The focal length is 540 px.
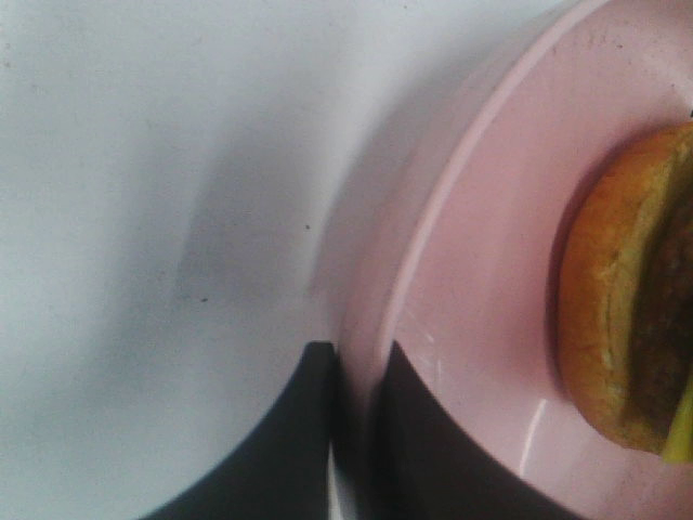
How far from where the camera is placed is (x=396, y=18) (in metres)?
0.163

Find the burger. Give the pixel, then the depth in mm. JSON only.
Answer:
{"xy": [628, 303], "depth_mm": 145}

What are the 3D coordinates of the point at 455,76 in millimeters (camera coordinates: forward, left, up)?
(177, -35, 53)

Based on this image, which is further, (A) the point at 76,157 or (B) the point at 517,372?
(B) the point at 517,372

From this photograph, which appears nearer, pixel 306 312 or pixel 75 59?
pixel 75 59

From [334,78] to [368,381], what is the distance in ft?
0.295

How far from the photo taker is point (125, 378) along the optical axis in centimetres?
13.1

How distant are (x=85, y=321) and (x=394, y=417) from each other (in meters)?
0.079

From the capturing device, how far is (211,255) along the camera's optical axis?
14.0cm

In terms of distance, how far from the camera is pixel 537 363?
16.1 centimetres

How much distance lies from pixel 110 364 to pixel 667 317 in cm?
13.7

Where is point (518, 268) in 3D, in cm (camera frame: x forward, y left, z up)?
(15.2, -4.8, -0.8)

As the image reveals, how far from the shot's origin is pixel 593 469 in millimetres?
170

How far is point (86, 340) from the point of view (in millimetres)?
126

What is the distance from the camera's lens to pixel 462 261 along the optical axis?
0.140m

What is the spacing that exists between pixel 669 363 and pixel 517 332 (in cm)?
3.7

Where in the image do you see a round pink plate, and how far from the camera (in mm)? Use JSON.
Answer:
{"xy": [466, 325], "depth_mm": 144}

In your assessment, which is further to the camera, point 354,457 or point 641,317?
point 641,317

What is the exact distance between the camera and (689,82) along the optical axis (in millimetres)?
160
